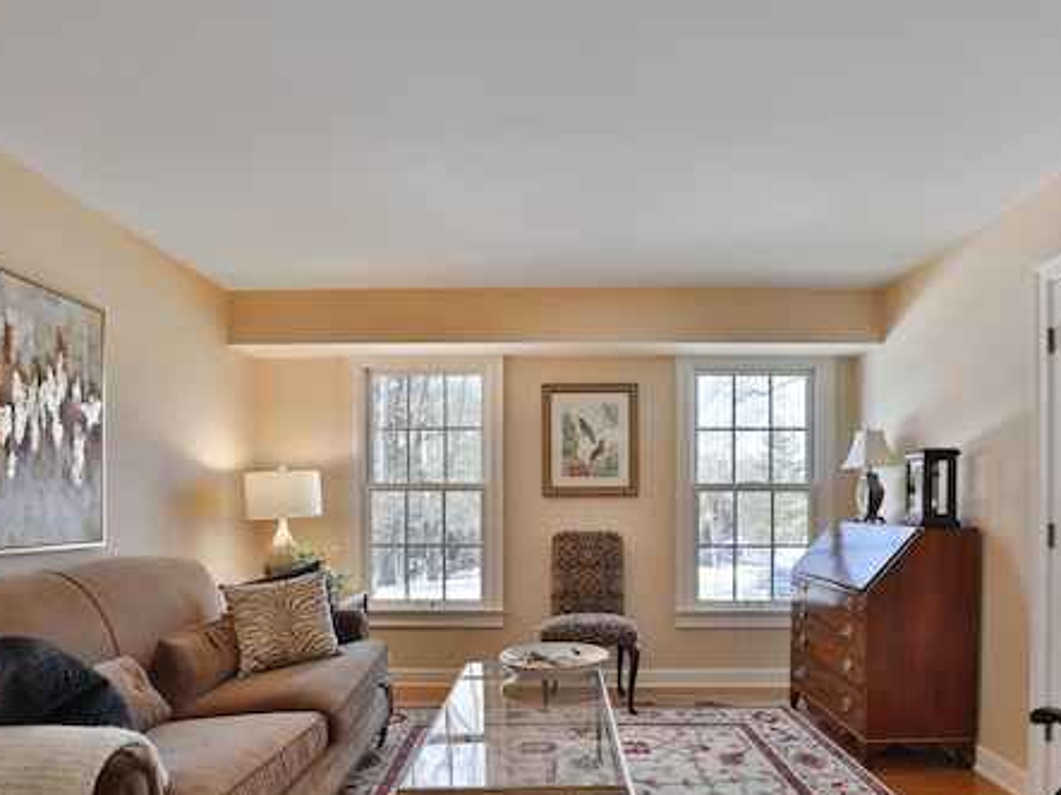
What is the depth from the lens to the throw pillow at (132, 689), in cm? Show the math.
Edge pixels: (113, 658), (158, 725)
Actual size across the view ≈ 27.1 cm
Size in the image = √((158 − 113)² + (725 − 658)²) = 81 px
Focal length ≈ 690 px
Distance from the camera = focal length × actual size ÷ size in the image = 690 × 27.1 ÷ 81 = 230.9 cm
